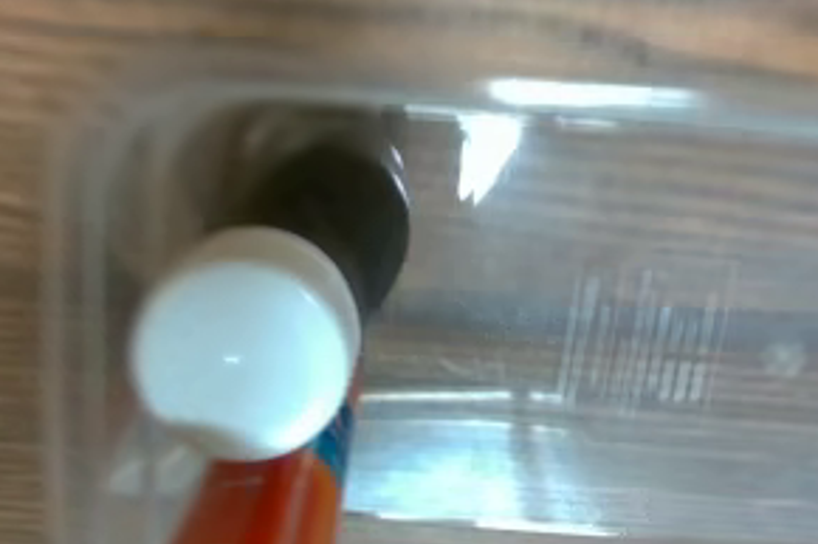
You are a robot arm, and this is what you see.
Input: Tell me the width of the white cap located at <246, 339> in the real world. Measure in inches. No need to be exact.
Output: roughly 1 inch
